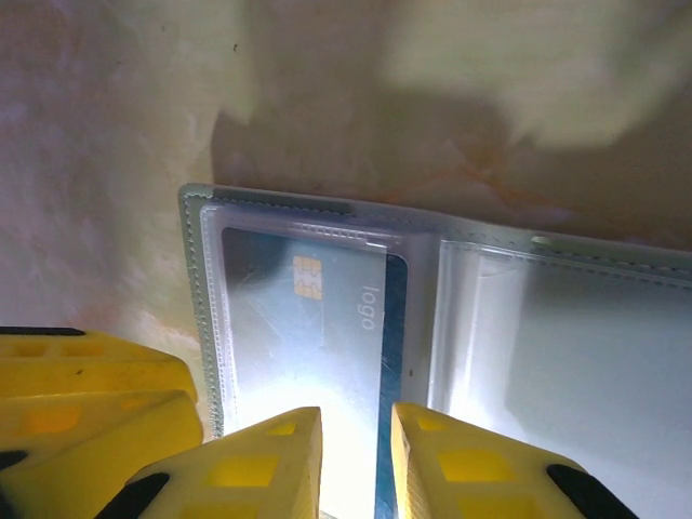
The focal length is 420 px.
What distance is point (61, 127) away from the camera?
16.3cm

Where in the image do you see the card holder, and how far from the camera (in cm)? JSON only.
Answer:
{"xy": [193, 271], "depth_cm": 14.5}

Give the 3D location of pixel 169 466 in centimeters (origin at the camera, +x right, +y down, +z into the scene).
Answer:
(-2.8, 3.3, 6.6)

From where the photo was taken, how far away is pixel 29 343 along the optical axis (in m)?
0.11

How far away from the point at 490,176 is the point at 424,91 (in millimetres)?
24

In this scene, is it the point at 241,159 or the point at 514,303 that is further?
the point at 241,159

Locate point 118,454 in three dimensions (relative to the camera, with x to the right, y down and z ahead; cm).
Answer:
(-4.4, 3.7, 8.0)

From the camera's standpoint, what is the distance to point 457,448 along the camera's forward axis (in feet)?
0.23

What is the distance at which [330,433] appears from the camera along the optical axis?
4.79 inches

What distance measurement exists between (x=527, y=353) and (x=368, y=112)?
65 mm

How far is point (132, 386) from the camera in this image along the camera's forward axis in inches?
4.37

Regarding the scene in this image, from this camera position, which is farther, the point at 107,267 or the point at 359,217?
the point at 107,267

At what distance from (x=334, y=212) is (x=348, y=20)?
4.5 centimetres

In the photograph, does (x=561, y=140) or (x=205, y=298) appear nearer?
(x=561, y=140)

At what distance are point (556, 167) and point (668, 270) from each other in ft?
0.09

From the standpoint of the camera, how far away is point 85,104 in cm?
15.1

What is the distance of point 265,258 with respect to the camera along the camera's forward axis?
11.1cm

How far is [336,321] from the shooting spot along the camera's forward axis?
0.350 ft
